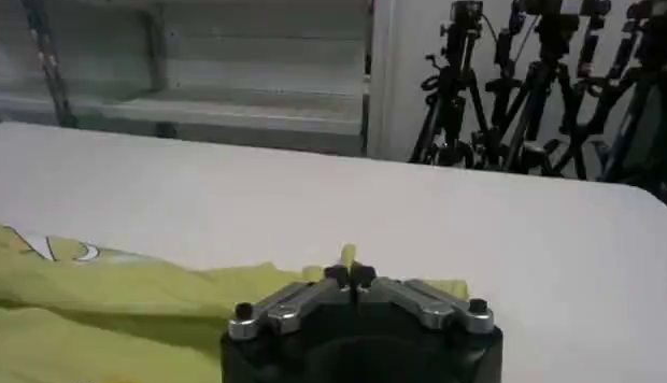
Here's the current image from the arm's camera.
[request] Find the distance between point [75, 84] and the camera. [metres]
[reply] ~1.159 metres.
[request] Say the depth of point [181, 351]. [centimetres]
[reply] ~24.2 centimetres.
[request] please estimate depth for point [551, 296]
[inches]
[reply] ~11.5 inches.
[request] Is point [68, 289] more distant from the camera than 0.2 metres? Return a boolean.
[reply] True
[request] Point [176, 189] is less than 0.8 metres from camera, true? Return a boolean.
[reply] True
